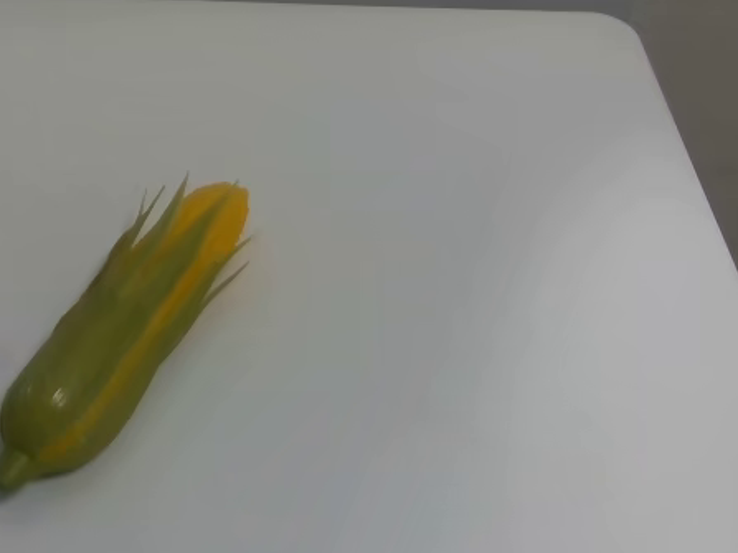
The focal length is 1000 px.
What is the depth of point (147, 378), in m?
0.46
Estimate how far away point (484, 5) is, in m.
0.74
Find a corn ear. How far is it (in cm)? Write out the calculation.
Position in the image: (124, 337)
Endpoints: (73, 305), (157, 369)
Size in the image = √((157 − 73)² + (369 − 305)²) = 106 px
True size ≈ 4.8 cm
Depth = focal length × true size / size in the image = 1000 × 4.8 / 106 = 45.3 cm
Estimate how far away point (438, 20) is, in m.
0.71
